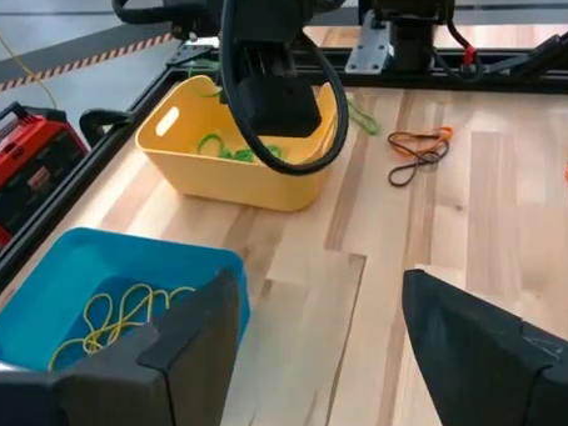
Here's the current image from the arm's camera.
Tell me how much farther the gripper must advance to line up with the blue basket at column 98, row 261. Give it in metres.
0.257 m.
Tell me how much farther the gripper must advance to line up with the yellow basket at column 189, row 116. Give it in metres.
0.418 m.
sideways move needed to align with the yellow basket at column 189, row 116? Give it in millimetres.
Left: 132 mm.
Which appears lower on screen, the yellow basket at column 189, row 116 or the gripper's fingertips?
The gripper's fingertips.
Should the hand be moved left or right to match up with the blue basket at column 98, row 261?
Left.
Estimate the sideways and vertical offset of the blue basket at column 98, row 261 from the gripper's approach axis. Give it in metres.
Left: 0.194 m, then down: 0.120 m.
